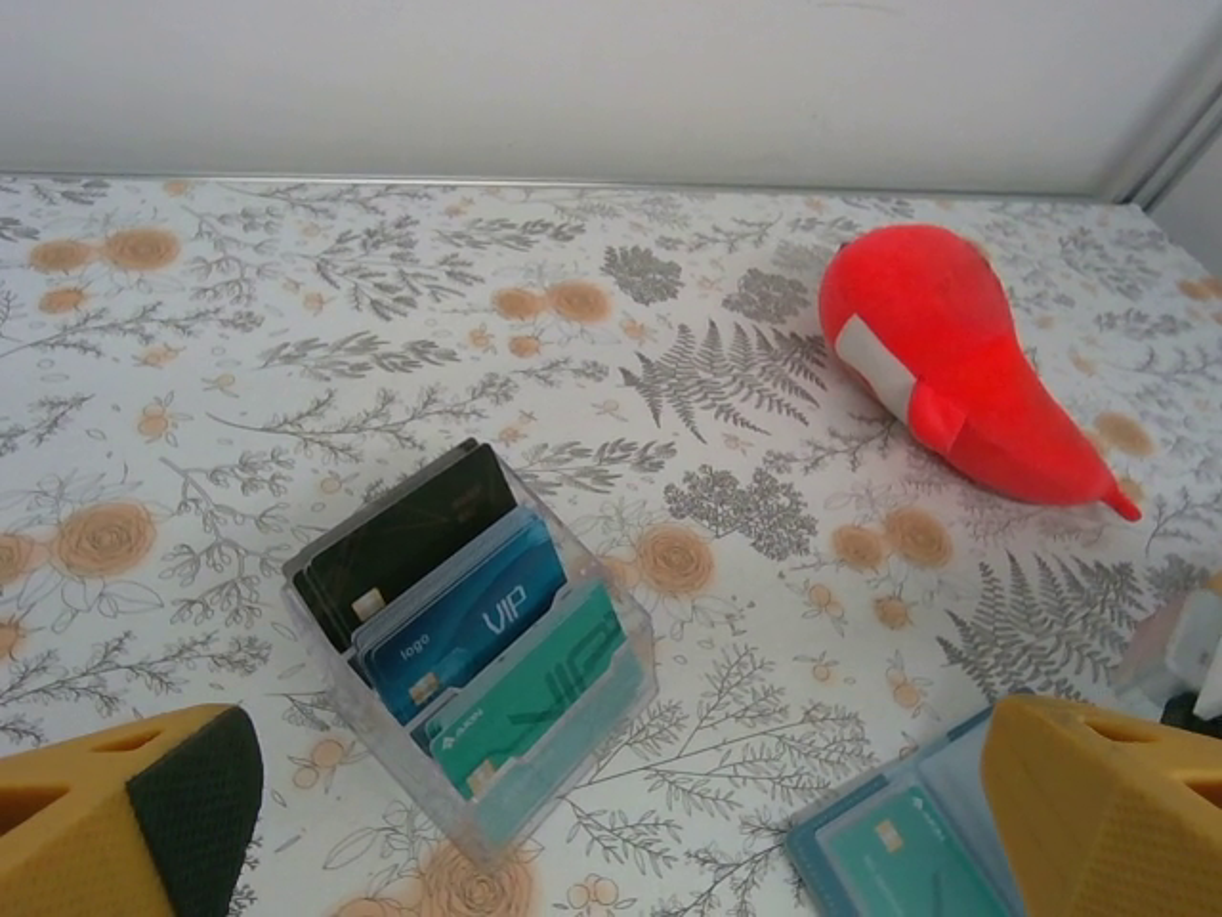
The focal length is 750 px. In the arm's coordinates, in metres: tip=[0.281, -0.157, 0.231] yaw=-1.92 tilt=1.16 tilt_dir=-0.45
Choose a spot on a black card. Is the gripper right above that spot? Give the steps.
Black card: at (411, 526)
Going straight down, the gripper lands: below the image
Offset right in the image ≈ -0.048 m
Offset up in the image ≈ 0.134 m
Image right, in the arm's axes = (cos(yaw), sin(yaw)) = (cos(-1.92), sin(-1.92)) = (-0.342, -0.940)
Image up, in the arm's axes = (-sin(yaw), cos(yaw)) = (0.940, -0.342)
Move = offset right × image right + offset up × image up = -0.048 × (-0.342, -0.940) + 0.134 × (0.940, -0.342) = (0.142, -0.001) m
Goal = tip + move = (0.281, -0.157) + (0.142, -0.001) = (0.423, -0.158) m
Distance to move = √(0.142² + (-0.001)²) = 0.142 m
Lined up (within 0.02 m)? 0.142 ≥ 0.02, so no
